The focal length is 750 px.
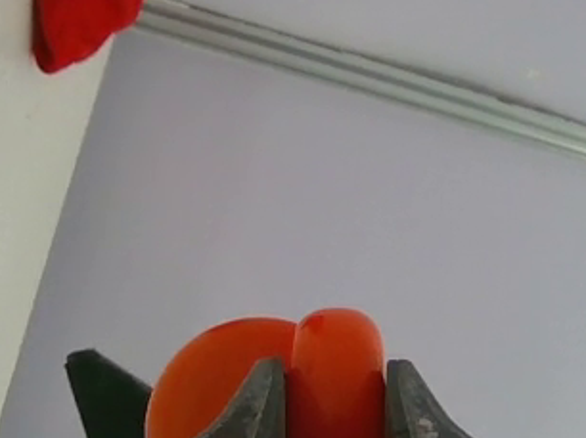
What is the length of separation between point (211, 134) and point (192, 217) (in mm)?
95

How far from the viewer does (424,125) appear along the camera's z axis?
2.871ft

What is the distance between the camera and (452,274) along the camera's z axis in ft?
2.755

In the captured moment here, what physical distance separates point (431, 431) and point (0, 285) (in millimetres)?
561

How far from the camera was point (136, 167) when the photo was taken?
822 mm

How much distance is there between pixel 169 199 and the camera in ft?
2.686

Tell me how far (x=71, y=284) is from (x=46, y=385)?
4.17 inches

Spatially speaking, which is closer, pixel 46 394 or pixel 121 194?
pixel 46 394

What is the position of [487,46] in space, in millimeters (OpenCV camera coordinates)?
(207, -182, 795)

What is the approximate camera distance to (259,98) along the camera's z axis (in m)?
0.858

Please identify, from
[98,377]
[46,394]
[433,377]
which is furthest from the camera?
[433,377]

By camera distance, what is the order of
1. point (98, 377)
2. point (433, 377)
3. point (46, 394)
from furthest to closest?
point (433, 377) → point (46, 394) → point (98, 377)

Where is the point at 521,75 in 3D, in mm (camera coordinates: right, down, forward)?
(256, -160, 832)

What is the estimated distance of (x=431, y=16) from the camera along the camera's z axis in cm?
76.7

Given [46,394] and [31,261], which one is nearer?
[31,261]

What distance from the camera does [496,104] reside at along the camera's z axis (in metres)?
0.872

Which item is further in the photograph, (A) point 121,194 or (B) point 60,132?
(A) point 121,194

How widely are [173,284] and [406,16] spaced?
14.55 inches

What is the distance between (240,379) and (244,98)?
28.17 inches

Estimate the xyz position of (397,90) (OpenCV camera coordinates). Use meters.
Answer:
(0.121, -0.146, 0.867)

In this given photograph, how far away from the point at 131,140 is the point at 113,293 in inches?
6.57

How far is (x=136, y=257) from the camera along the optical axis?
31.52 inches

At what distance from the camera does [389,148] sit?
0.864 meters
